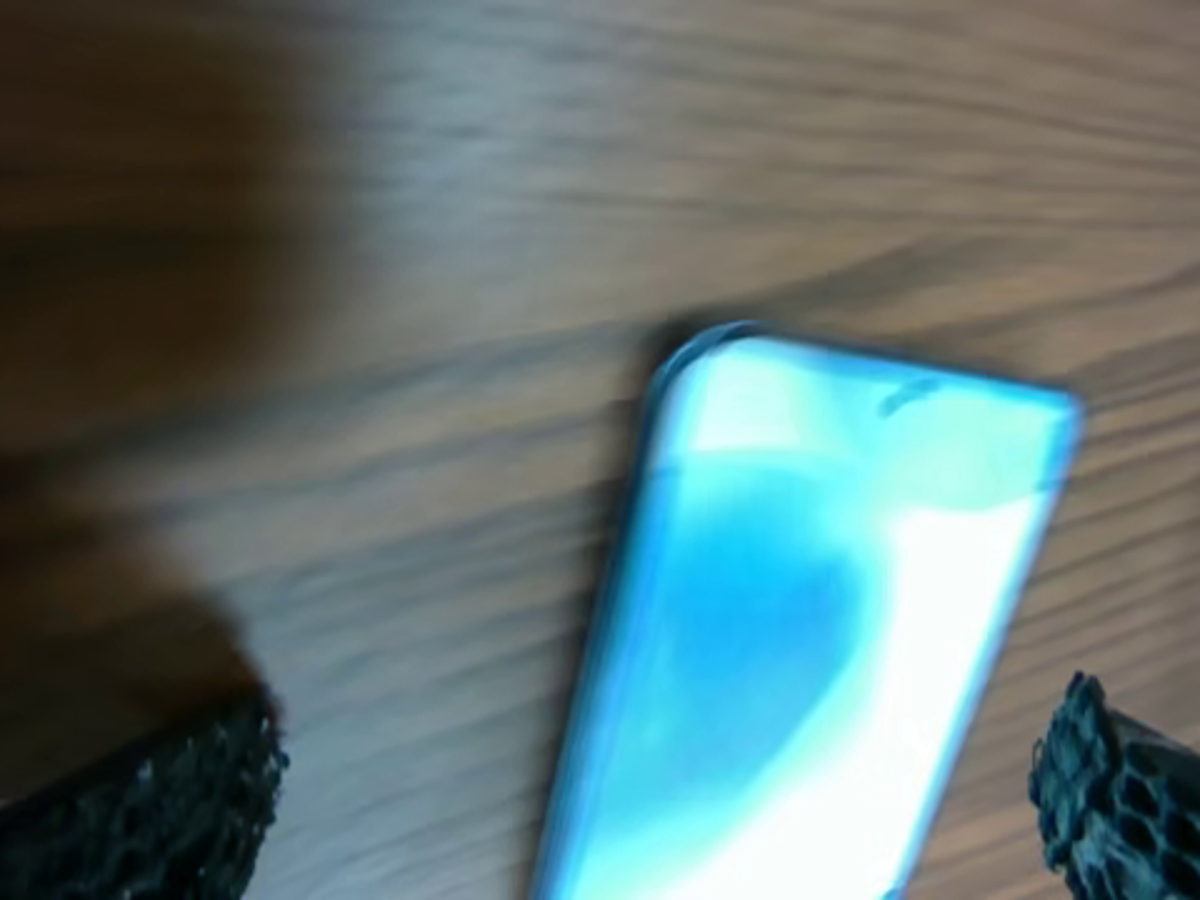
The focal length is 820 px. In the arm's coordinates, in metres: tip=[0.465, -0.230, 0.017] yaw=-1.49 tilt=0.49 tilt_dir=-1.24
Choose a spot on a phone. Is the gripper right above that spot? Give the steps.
Phone: at (853, 471)
Going straight down, the gripper lands at: (607, 667)
Offset right in the image ≈ 0.036 m
Offset up in the image ≈ 0.023 m
Image right, in the arm's axes = (cos(yaw), sin(yaw)) = (cos(-1.49), sin(-1.49)) = (0.081, -0.997)
Image up, in the arm's axes = (-sin(yaw), cos(yaw)) = (0.997, 0.081)
Move = offset right · image right + offset up · image up = 0.036 · (0.081, -0.997) + 0.023 · (0.997, 0.081) = (0.026, -0.034) m
New position = tip + move = (0.465, -0.230) + (0.026, -0.034) = (0.491, -0.264) m
Distance to move = √(0.026² + (-0.034)²) = 0.043 m
Lined up (within 0.02 m)? 0.043 ≥ 0.02, so no
